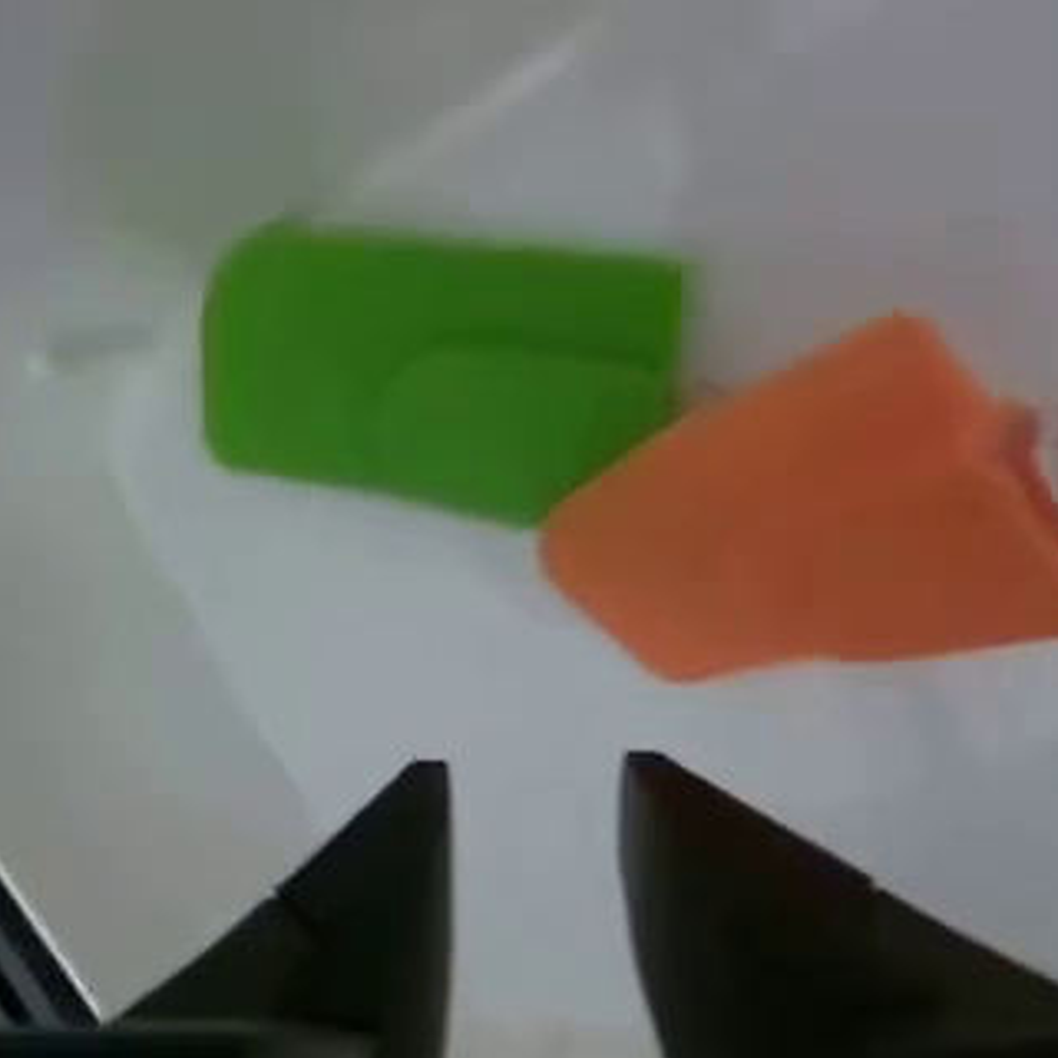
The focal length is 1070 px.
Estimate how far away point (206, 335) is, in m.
0.145
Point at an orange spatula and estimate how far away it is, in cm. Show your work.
Pixel: (811, 543)
Opposite edges: (632, 650), (1036, 452)
Size in the image = √((1036 - 632)² + (650 - 452)²) = 450 px
Physical size ≈ 5.0 cm
Depth = focal length · physical size / size in the image = 1070 · 5.0 / 450 = 11.9 cm
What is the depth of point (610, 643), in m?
0.146
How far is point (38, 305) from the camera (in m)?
0.156
